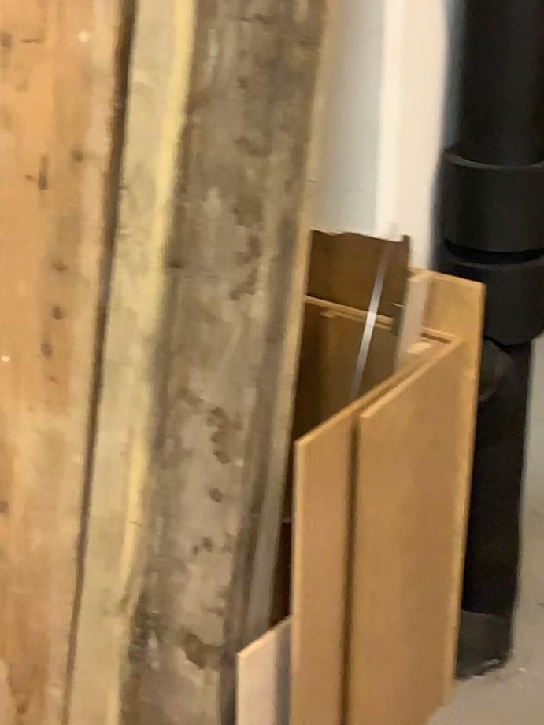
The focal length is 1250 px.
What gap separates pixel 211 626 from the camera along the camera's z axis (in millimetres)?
1824

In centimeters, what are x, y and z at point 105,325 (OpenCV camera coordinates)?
(-24, -5, 180)

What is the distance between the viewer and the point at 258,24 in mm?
1552

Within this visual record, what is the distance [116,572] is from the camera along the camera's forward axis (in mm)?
1884

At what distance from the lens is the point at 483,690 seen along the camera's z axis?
2.30m

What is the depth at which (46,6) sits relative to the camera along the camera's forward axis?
1755 mm

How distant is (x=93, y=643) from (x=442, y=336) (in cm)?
71

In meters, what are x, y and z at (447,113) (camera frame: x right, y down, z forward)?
(0.28, -0.40, 1.98)

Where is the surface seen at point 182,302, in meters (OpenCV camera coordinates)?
(-0.12, -0.08, 1.71)

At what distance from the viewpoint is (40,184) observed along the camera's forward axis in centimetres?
183

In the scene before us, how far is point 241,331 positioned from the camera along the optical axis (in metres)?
1.70

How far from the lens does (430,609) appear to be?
2.11 metres

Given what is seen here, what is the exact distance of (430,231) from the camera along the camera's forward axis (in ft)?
6.62
